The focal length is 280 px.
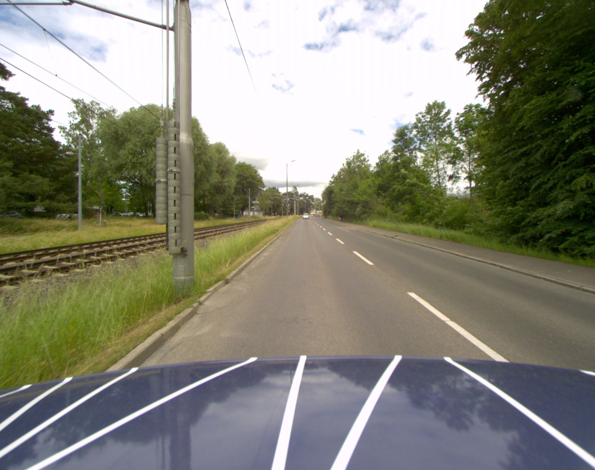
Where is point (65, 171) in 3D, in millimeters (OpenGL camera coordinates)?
(-26515, 7340, -32340)

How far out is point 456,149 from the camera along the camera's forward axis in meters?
23.8

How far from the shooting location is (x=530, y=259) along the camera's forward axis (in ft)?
31.3

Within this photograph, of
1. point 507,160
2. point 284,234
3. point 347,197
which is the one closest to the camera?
point 507,160

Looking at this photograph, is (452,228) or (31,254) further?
(452,228)

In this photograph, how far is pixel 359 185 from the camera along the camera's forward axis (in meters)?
41.3

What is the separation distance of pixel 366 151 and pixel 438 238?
3375 cm

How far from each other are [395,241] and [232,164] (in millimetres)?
54789

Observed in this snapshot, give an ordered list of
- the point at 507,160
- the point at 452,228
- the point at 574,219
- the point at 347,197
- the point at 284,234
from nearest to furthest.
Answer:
the point at 574,219, the point at 507,160, the point at 452,228, the point at 284,234, the point at 347,197

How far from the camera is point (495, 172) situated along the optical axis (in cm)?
1282

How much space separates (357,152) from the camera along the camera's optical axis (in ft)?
154

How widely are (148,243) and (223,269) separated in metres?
10.7

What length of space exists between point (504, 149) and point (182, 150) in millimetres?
13589

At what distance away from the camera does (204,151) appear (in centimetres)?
3972

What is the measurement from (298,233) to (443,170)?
14.0 metres

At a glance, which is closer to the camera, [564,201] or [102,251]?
[564,201]

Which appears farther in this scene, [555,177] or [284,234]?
[284,234]

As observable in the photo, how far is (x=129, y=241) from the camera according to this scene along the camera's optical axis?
61.9 feet

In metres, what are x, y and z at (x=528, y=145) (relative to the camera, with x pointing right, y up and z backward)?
(9.49, 3.68, -11.08)

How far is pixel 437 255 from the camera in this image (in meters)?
11.2

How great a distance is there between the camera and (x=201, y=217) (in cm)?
5510

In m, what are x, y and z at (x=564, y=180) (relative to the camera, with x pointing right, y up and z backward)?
(8.97, 1.84, -9.09)

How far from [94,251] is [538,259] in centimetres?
1833
